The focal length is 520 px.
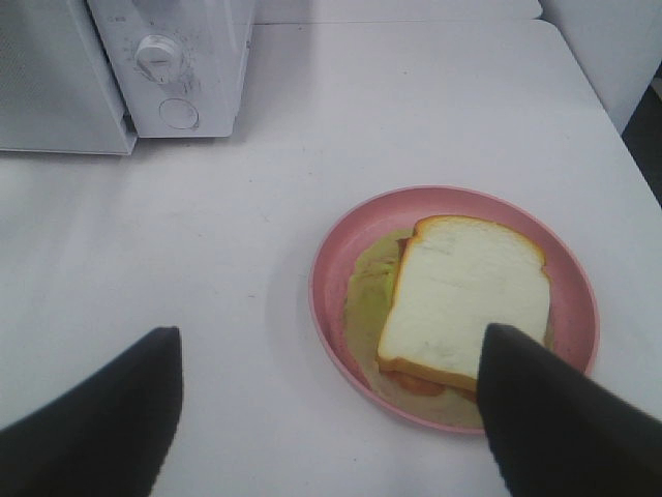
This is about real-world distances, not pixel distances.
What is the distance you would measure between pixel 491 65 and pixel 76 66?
1.474 feet

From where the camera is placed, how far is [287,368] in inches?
14.82

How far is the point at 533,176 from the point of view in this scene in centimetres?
50.2

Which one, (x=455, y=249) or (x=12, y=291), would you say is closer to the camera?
(x=455, y=249)

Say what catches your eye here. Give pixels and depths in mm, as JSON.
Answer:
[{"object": "round pink plate", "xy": [454, 192], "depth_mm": 447}, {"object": "sandwich", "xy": [465, 296], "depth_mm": 357}]

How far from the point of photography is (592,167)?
510 millimetres

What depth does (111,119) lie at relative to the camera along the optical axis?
0.496 m

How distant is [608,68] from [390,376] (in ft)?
1.421

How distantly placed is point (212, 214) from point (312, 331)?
151 mm

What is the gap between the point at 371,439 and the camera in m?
0.344

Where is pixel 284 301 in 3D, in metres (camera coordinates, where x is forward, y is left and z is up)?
(0.412, 0.036, -0.059)

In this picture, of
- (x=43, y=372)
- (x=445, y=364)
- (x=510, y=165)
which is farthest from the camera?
(x=510, y=165)

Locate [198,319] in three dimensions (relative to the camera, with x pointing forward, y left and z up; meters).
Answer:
(0.403, 0.103, -0.071)

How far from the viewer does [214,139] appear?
537mm

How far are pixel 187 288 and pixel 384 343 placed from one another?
17.5cm

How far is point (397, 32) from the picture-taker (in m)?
0.668

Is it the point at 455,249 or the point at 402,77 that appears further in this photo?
the point at 402,77

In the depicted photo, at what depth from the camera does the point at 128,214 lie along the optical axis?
47.3cm
